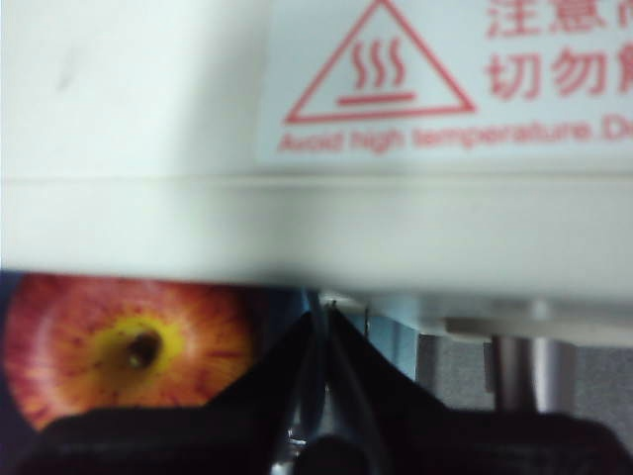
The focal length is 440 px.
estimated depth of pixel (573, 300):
5 cm
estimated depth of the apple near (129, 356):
12 cm
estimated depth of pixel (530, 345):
8 cm
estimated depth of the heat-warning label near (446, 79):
5 cm
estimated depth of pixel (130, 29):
6 cm
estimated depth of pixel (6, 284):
13 cm
